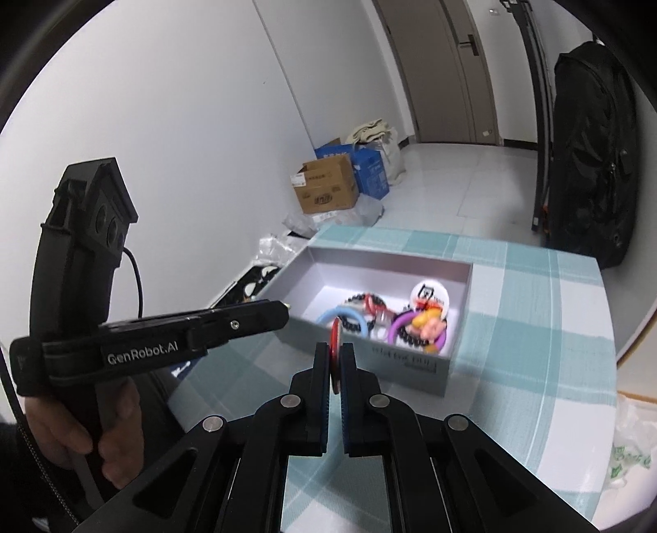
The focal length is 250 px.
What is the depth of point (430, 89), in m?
1.661
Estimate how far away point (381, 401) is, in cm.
7.8
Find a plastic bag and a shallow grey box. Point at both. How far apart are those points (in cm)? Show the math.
Plastic bag: pixel (368, 208), depth ≈ 116.3 cm
Shallow grey box: pixel (320, 278), depth ≈ 31.2 cm
Difference in the image plane ≈ 40.0 cm
Depth difference = 116.3 - 31.2 = 85.1 cm
Distance = √(difference in the image plane² + depth difference²) = √(40.0² + 85.1²) = 94.0 cm
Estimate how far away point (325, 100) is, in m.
1.217
